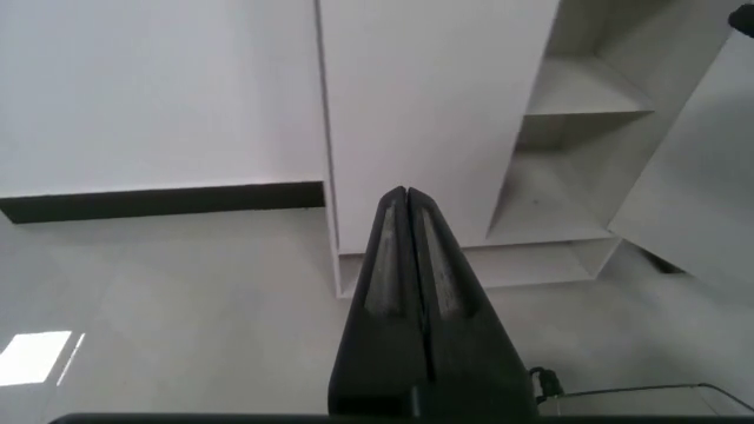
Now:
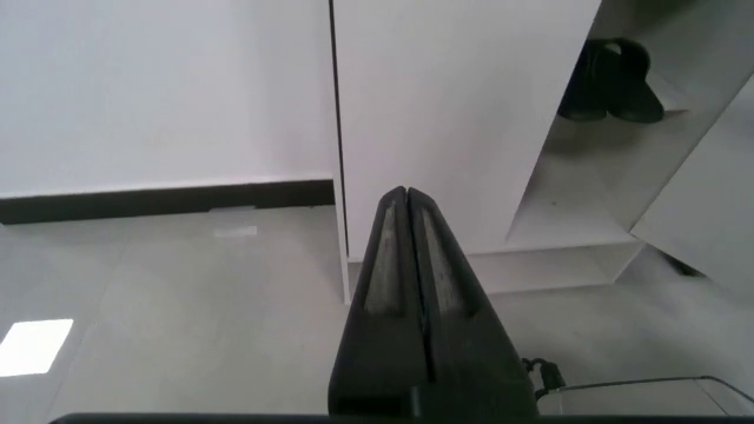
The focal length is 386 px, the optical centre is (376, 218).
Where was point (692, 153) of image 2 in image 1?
[657, 151]
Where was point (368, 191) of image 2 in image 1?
[360, 192]
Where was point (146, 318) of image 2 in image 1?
[143, 320]
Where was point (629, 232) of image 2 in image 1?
[606, 228]
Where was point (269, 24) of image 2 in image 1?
[261, 36]
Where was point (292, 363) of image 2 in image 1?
[286, 360]
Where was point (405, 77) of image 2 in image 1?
[388, 81]
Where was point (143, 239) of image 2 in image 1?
[138, 245]
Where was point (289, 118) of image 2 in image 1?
[281, 125]
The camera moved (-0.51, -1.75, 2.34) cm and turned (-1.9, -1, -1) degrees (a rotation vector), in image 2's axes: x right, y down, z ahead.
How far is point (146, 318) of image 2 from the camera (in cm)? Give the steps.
Same point in image 1: (143, 320)
Lens distortion: small
With the camera's turn undone = (143, 320) rotated by (1.9, 1, 1) degrees = (152, 302)
Parallax in y = 302 - 318 = -16 px
Pixels from centre = 302 - 218 = 84 px
Depth = (focal length · move down - pixels from centre · move ahead) / parallax = (386 · (-1.75) - 84 · 2.34) / (-16) = (-675.5 - 196.56) / (-16) = -872.06 / (-16) = 54.5 cm
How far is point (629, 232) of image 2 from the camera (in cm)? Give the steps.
Same point in image 1: (606, 228)
Lens distortion: small
With the camera's turn undone = (606, 228) rotated by (1.9, 1, 1) degrees = (615, 219)
Parallax in x = 615 - 629 = -14 px
Pixels from centre = 615 - 376 = 239 px
Depth = (focal length · move right - pixels from centre · move ahead) / parallax = (386 · (-0.51) - 239 · 2.34) / (-14) = (-196.86 - 559.26) / (-14) = -756.12 / (-14) = 54.0 cm
